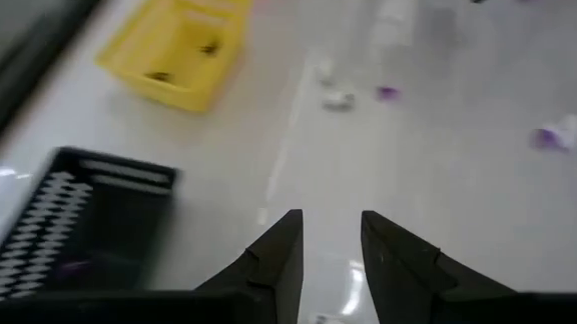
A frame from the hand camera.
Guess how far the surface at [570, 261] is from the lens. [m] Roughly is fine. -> It's about 0.30 m away.
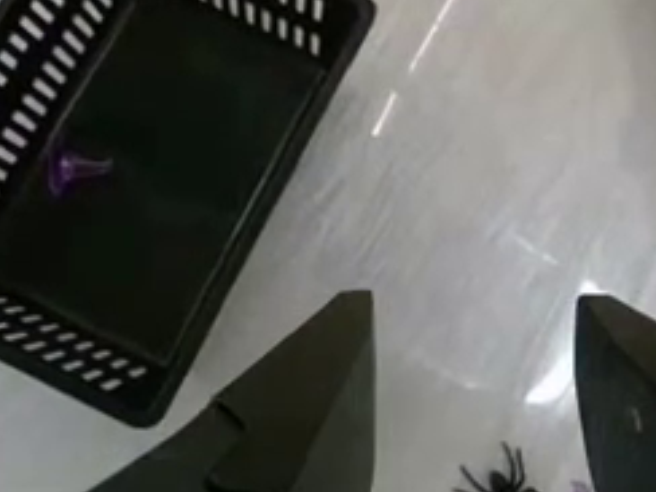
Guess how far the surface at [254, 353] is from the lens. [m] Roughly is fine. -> It's about 0.32 m away.
